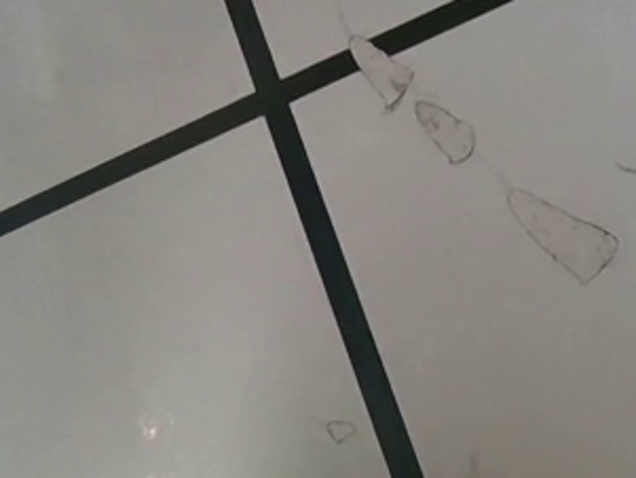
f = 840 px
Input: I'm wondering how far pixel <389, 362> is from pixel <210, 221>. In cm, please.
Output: 3.3 cm.
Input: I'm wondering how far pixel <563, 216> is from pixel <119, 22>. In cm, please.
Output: 7.4 cm.
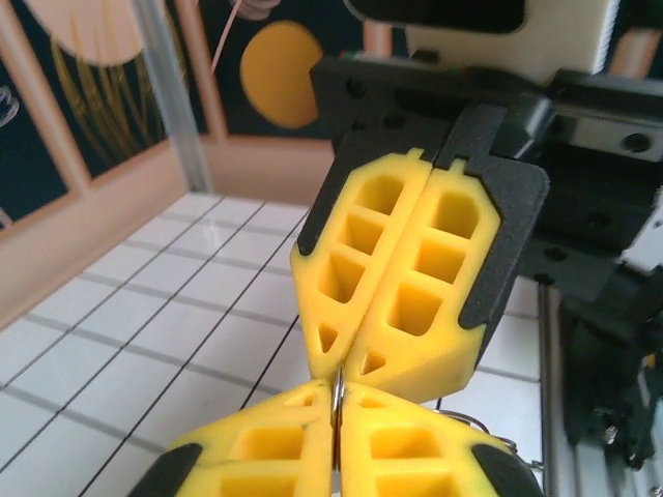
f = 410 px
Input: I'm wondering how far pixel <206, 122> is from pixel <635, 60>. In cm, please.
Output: 72.9 cm.
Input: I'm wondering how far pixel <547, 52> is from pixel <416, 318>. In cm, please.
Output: 7.3 cm.
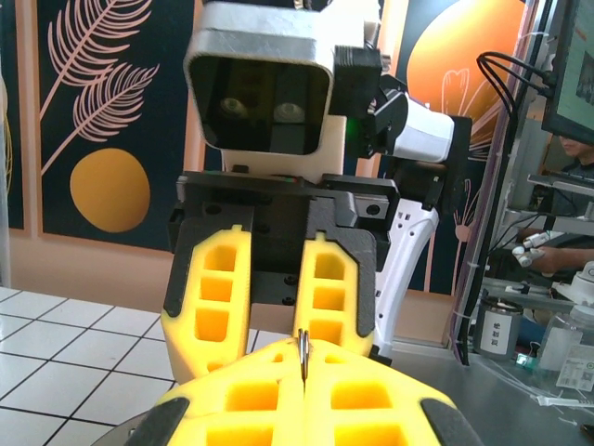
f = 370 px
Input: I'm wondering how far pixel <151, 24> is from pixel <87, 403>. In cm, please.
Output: 65.7 cm.
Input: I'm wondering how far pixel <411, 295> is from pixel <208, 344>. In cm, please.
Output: 71.9 cm.
